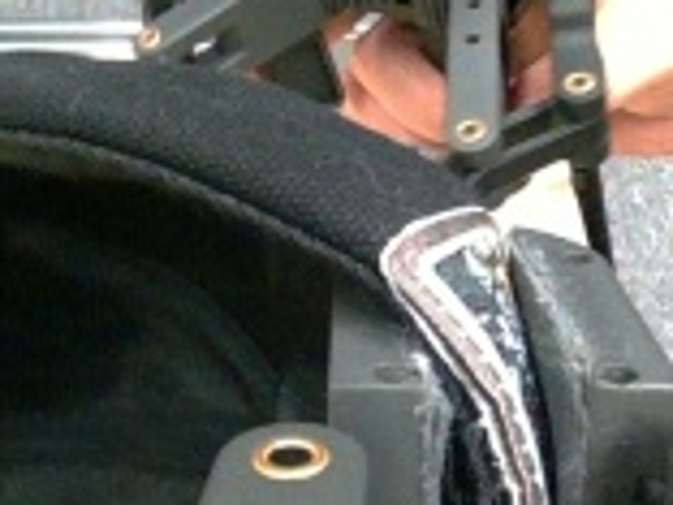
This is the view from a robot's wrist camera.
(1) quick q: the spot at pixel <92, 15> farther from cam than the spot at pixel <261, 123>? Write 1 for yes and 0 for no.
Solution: 1
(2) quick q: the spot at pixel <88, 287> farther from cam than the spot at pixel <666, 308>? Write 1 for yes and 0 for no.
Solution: 0
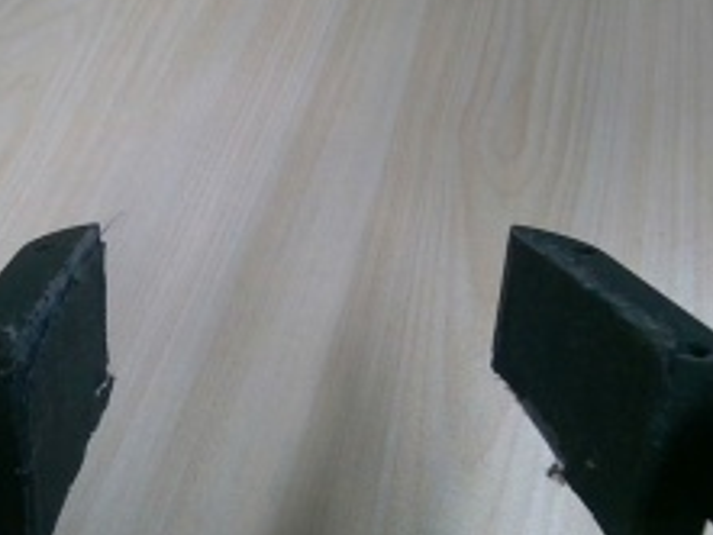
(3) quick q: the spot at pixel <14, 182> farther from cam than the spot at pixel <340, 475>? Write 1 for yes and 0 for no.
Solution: 1
